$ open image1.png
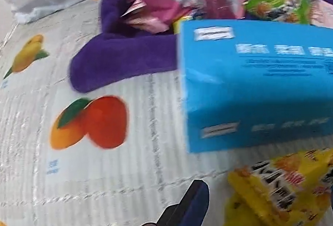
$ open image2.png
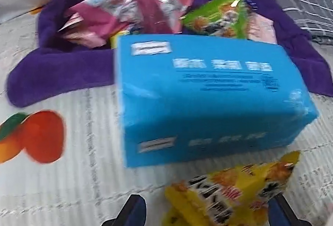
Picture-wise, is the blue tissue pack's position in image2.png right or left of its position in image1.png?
left
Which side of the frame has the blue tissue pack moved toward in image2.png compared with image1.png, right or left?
left
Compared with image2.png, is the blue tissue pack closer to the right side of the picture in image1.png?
yes
